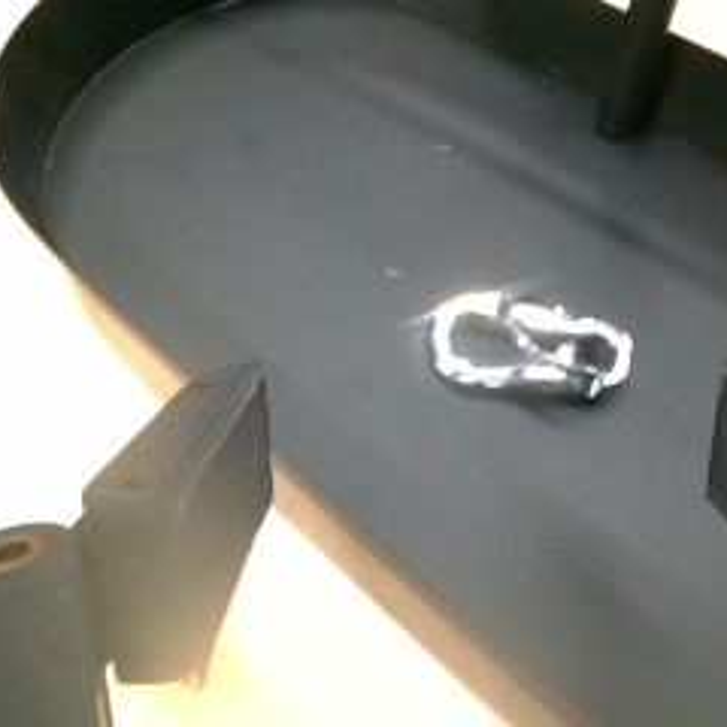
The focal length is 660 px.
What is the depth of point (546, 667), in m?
0.13
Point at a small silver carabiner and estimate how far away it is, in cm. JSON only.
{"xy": [577, 352], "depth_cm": 16.4}
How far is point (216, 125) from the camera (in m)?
0.20
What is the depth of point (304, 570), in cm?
14.2
